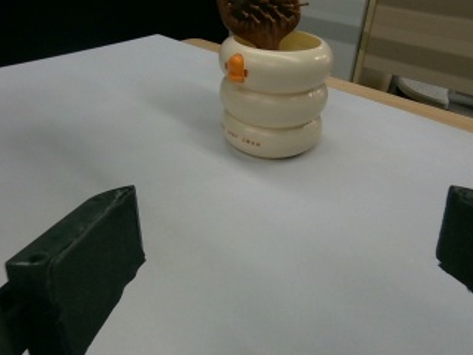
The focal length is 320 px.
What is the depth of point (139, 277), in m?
0.200
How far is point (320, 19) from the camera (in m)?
1.465
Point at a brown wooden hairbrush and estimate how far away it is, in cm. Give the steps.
Location: (260, 19)
Opposite edges: (225, 25), (296, 25)
Span in pixels = 296 - 225 = 71 px
Actual span ≈ 6.4 cm
Distance from the camera = focal length * actual span / span in pixels = 320 * 6.4 / 71 = 28.8 cm
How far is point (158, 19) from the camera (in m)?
1.122
